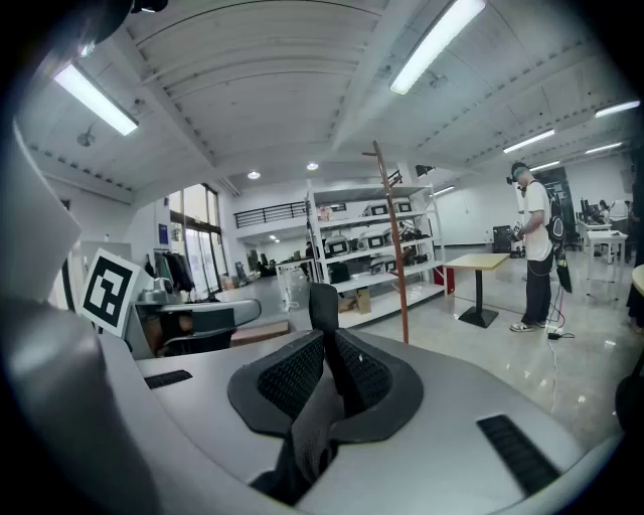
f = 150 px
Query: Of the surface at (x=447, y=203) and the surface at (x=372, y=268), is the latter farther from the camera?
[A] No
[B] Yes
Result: A
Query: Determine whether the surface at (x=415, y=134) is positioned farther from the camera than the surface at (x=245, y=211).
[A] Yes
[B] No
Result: B
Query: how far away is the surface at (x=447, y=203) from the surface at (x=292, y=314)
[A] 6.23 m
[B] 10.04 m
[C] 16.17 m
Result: A
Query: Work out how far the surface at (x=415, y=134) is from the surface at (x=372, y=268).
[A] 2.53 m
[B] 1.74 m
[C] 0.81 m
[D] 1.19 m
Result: A
